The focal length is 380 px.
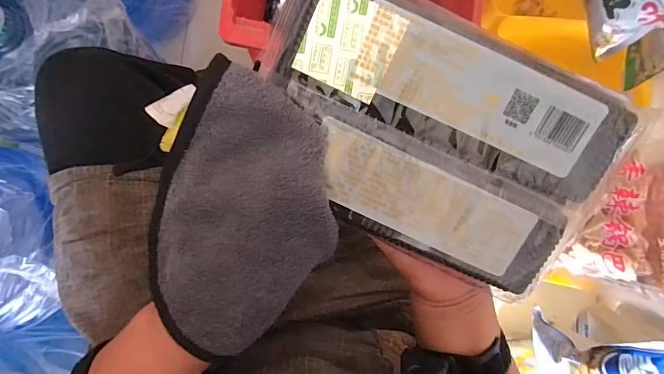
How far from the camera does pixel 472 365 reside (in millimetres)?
292

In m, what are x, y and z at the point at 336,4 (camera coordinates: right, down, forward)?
(0.002, -0.092, 0.195)

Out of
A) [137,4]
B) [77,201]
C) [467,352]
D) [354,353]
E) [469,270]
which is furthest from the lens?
[137,4]

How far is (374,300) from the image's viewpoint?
0.382m

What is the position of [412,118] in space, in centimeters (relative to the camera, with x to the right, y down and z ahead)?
(4.2, -3.6, 20.5)

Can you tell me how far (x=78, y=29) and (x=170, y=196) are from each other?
448 mm

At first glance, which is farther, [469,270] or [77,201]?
[77,201]

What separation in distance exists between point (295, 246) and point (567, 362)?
16.57 inches

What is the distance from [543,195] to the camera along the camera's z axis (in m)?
0.214

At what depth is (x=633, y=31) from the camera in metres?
0.500

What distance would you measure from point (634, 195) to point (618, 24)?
237mm

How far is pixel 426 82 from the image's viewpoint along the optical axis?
200 mm

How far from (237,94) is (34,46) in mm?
484

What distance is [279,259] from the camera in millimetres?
218

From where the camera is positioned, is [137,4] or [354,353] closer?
[354,353]

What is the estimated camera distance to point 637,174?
426 mm

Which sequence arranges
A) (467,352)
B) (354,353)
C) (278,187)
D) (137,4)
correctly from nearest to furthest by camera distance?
1. (278,187)
2. (467,352)
3. (354,353)
4. (137,4)

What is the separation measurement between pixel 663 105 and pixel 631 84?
1.182 feet

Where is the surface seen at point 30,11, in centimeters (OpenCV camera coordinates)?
(-39.9, -23.2, 50.2)

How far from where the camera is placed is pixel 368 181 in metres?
0.217

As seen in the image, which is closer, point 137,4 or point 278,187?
point 278,187

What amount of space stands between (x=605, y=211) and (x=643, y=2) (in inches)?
9.94

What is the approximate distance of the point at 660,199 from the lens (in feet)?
1.346
